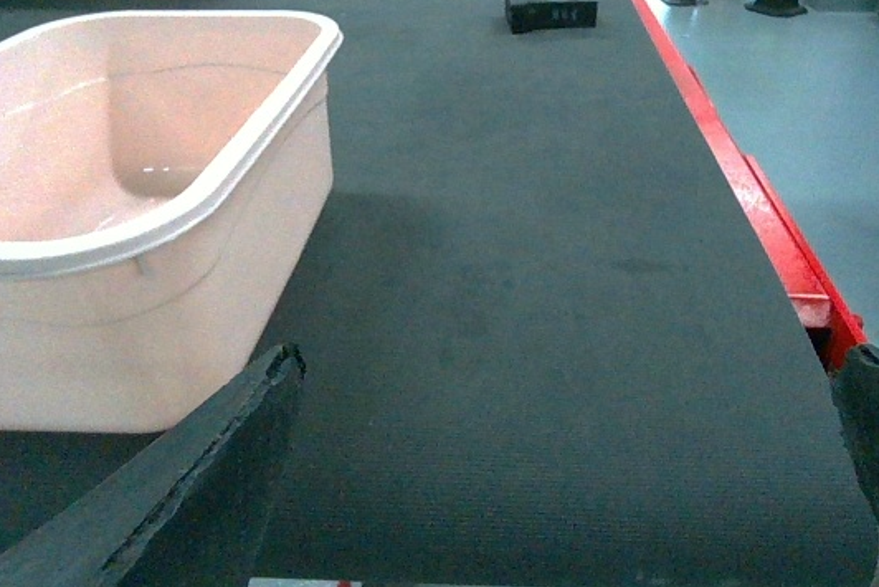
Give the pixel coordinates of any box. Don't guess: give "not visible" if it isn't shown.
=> (147,217)
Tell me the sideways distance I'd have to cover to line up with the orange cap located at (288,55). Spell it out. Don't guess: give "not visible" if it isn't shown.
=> not visible
